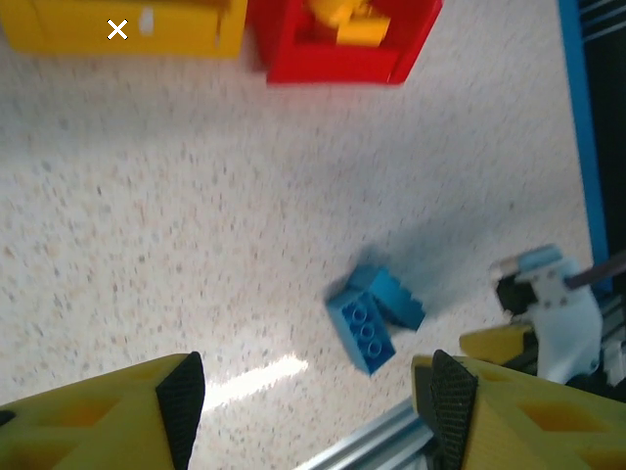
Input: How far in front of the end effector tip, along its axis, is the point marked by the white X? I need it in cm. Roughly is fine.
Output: Roughly 16 cm.
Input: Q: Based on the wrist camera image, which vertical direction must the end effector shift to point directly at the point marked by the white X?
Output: Up.
